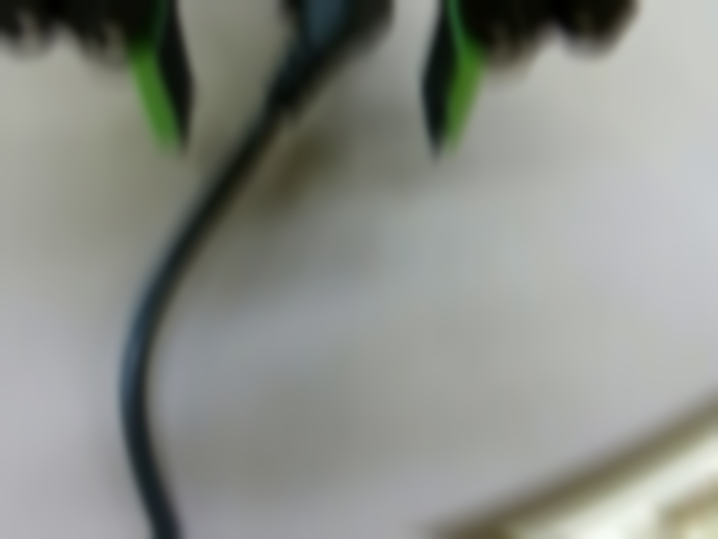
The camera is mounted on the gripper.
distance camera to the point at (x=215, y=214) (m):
0.154
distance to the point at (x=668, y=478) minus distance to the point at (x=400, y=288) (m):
-0.054
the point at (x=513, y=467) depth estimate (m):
0.161
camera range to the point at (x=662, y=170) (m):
0.207
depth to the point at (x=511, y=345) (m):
0.171
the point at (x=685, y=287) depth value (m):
0.195
